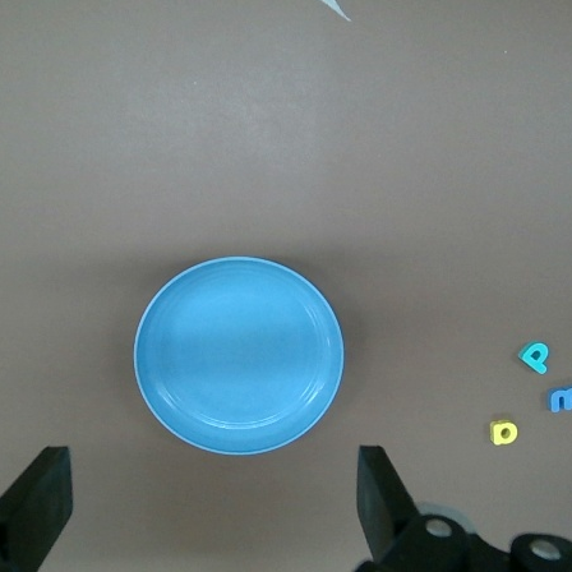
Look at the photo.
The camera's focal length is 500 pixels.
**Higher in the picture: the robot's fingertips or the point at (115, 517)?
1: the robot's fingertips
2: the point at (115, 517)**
1

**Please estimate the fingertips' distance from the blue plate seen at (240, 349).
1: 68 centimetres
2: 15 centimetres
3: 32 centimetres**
3

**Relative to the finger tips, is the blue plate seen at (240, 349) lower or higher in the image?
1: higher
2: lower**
1

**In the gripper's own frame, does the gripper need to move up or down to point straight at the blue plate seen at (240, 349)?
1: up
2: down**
2

